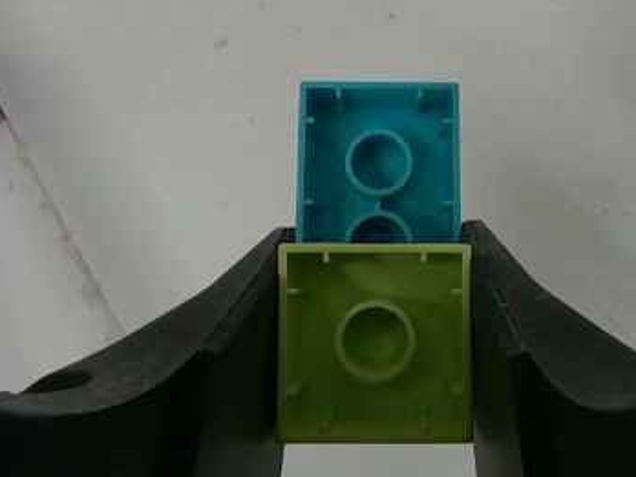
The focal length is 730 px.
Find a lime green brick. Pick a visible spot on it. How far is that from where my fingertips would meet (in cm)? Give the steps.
Where the fingertips would meet: at (382, 241), depth ≈ 14.9 cm
Lime green brick: at (373, 315), depth ≈ 12.0 cm
Ahead = object depth − fingertip depth = 12.0 − 14.9 = -2.9 cm
Right of the fingertips ≈ 0.0 cm
Down from the fingertips ≈ 0.9 cm
Distance = √(ahead² + right² + down²) = √((-2.9)² + 0.0² + 0.9²) = 3.0 cm
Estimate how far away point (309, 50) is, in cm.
33.9
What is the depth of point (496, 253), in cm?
12.3
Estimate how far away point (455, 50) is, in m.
0.291
